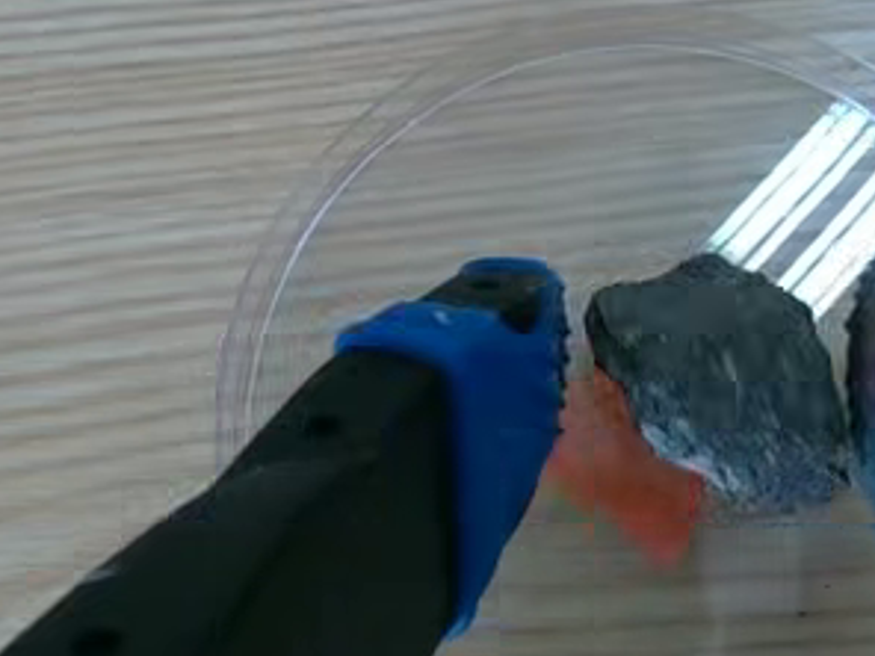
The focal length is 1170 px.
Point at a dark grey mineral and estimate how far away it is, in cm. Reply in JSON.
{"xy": [716, 359], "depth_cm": 13.2}
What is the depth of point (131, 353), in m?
0.132
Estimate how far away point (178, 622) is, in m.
0.077
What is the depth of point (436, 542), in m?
0.116
